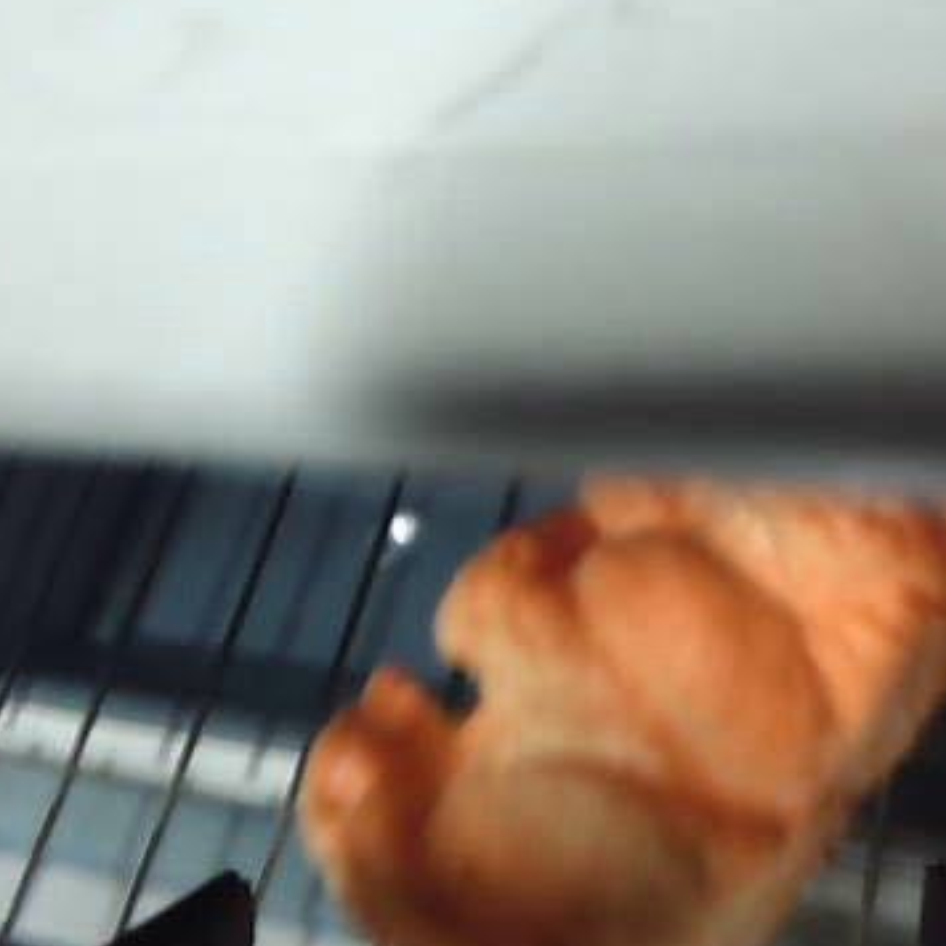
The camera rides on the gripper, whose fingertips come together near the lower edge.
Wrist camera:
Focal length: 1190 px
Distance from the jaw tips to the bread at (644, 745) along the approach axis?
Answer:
Roughly 0.6 cm.
